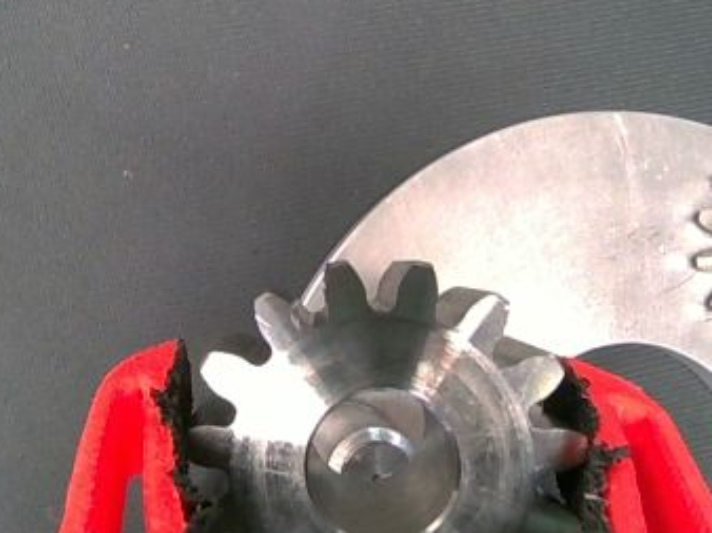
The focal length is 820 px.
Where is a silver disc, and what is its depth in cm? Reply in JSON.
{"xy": [561, 213], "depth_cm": 14.9}
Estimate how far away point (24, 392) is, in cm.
14.3
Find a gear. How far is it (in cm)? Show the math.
Location: (388, 449)
Edge pixels: (227, 474), (581, 462)
Size in pixels = √((581 − 227)² + (474 − 462)²) = 354 px
True size ≈ 3.7 cm
Distance = focal length × true size ÷ size in pixels = 820 × 3.7 ÷ 354 = 8.6 cm
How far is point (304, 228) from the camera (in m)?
0.152
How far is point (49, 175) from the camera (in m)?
0.148
